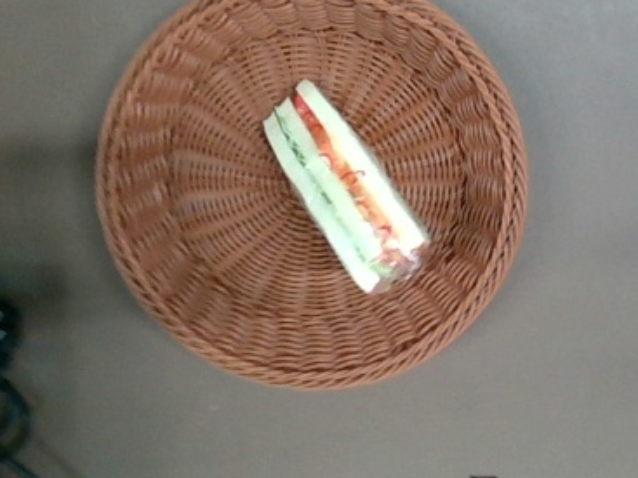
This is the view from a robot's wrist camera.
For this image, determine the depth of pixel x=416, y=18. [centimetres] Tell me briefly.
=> In this image, the depth of pixel x=416, y=18 is roughly 41.8 centimetres.
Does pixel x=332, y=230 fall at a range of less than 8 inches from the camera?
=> no
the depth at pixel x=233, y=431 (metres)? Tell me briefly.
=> The range from the camera to pixel x=233, y=431 is 0.581 metres.
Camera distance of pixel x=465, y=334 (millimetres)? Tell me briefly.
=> Pixel x=465, y=334 has a depth from the camera of 545 millimetres.
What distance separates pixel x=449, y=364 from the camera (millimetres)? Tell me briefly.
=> Along the camera's viewing axis, pixel x=449, y=364 is 553 millimetres out.
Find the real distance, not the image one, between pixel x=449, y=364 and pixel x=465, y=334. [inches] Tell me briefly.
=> The distance of pixel x=449, y=364 from pixel x=465, y=334 is about 1.1 inches.
